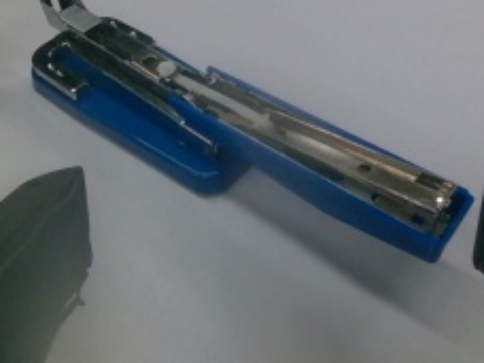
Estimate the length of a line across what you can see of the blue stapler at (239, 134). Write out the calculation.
True span ≈ 4.5 cm
Edge pixels: (211, 192), (261, 91)
Span in the image = sqrt((261 - 211)^2 + (192 - 91)^2) = 113 px
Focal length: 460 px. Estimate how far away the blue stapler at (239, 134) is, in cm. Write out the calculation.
Depth = focal length * true span / span in the image = 460 * 4.5 / 113 = 18.3 cm
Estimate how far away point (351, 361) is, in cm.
14.4
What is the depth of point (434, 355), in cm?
14.4
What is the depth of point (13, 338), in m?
0.065
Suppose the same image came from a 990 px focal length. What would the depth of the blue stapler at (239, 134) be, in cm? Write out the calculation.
Depth = focal length * true span / span in the image = 990 * 4.5 / 113 = 39.4 cm
